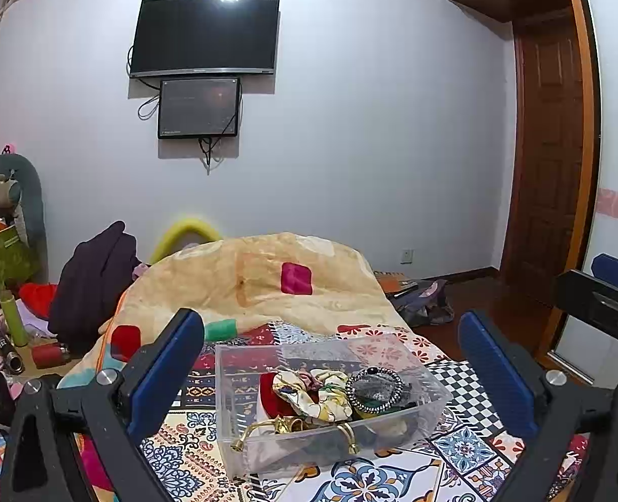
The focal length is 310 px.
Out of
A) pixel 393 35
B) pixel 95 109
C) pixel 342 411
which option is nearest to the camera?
pixel 342 411

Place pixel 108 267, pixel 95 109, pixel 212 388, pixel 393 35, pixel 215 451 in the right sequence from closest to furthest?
pixel 215 451 < pixel 212 388 < pixel 108 267 < pixel 95 109 < pixel 393 35

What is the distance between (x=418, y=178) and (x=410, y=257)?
0.508 m

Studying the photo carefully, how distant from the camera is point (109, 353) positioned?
0.562 m

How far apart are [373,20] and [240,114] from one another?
0.945 metres

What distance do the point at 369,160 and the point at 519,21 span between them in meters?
1.700

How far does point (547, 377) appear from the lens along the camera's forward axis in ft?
0.203

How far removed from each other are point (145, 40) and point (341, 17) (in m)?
1.044

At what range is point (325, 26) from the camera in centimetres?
134.1

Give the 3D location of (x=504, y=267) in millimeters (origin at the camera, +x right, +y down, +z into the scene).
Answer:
(1492, 160, 2045)

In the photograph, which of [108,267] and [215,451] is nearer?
[215,451]

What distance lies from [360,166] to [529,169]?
1257 millimetres

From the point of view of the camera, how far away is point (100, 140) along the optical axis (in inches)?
49.00

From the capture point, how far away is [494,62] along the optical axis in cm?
164.6

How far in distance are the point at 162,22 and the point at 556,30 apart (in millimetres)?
2397

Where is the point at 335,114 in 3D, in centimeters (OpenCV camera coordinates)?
(13.0, -71.4, 152.1)

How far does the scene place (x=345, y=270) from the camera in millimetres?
895

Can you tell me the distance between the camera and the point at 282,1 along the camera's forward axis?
1242 millimetres

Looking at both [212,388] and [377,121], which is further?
[377,121]

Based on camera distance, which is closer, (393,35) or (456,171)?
(393,35)

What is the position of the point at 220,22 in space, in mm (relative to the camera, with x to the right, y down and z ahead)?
(-454, -1074, 1151)

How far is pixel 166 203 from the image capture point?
1.447 m

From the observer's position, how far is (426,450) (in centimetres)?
29.9
